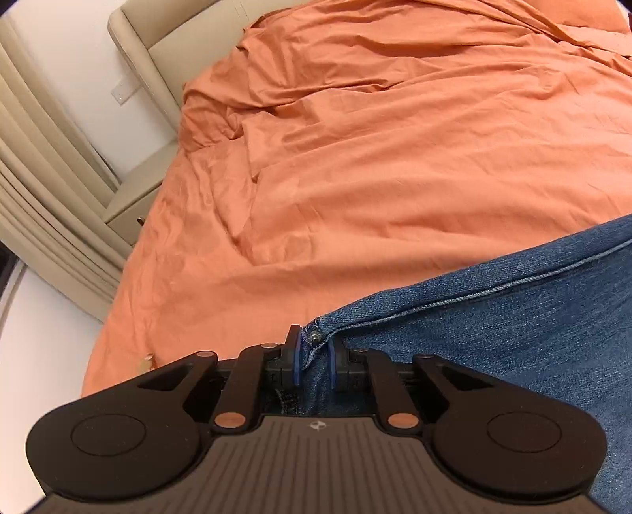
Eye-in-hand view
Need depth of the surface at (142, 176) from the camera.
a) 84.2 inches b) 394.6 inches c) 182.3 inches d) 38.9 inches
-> d) 38.9 inches
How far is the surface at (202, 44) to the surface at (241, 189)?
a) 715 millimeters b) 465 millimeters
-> a) 715 millimeters
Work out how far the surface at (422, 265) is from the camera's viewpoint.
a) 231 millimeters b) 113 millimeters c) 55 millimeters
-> a) 231 millimeters
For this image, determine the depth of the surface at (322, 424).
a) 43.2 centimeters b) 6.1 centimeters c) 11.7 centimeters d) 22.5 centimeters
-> b) 6.1 centimeters
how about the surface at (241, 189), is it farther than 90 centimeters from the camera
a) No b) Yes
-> a) No
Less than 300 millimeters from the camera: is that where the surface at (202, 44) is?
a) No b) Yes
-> a) No
